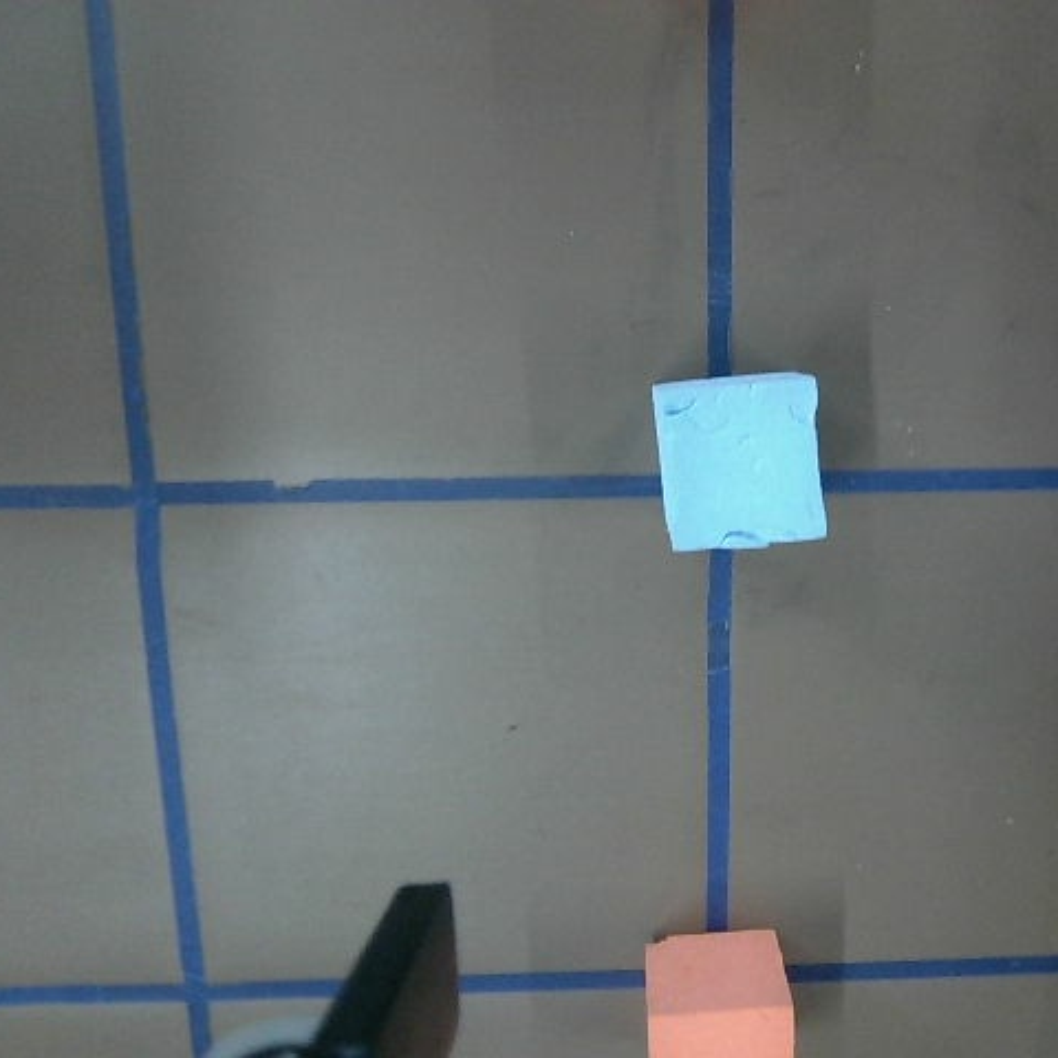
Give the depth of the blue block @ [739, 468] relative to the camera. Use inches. 15.0 inches
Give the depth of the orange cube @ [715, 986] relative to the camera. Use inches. 17.5 inches
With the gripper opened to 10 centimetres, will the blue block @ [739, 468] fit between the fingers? yes
